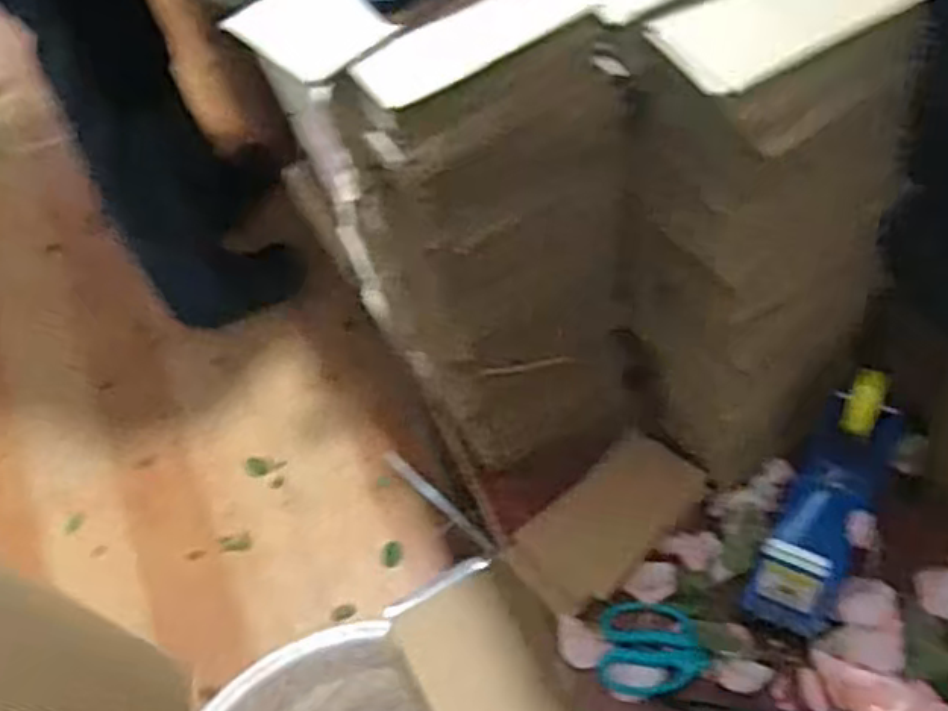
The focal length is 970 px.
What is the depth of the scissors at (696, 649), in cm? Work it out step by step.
Opposite edges: (594, 667), (776, 672)
Physical size across the view ≈ 14.0 cm
Size in the image = √((776 - 594)² + (672 - 667)²) = 182 px
Depth = focal length × physical size / size in the image = 970 × 14.0 / 182 = 74.6 cm
